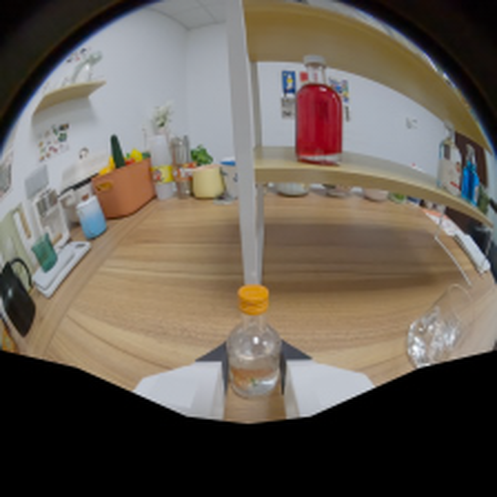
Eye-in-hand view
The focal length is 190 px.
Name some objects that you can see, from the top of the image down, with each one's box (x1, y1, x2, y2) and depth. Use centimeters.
- red liquid bottle: [295, 55, 342, 164]; 10.1 cm
- wooden shelf: [255, 146, 493, 226]; 13.2 cm
- orange storage basket: [91, 158, 155, 220]; 45.1 cm
- blue and white cup: [220, 158, 237, 197]; 49.1 cm
- yellow pot: [193, 164, 224, 200]; 51.1 cm
- blue and white cup: [75, 195, 106, 240]; 37.8 cm

